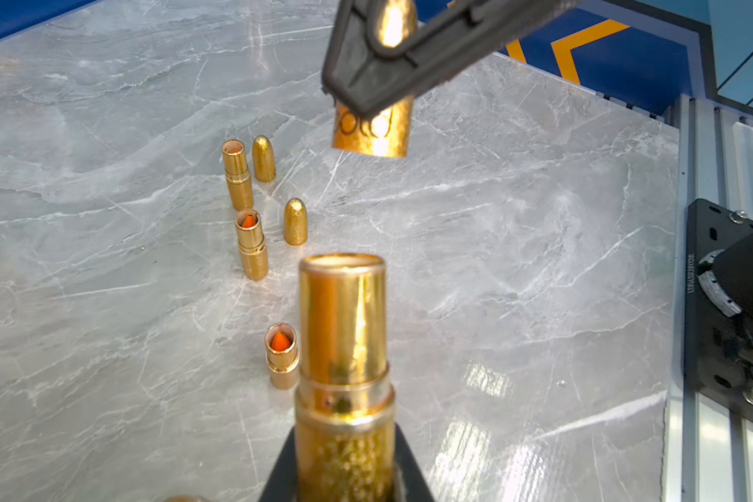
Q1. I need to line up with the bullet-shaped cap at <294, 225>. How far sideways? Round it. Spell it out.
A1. Left by four centimetres.

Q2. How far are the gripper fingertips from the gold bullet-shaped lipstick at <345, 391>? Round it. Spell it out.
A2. Four centimetres.

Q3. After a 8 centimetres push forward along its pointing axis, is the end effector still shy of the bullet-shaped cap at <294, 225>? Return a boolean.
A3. True

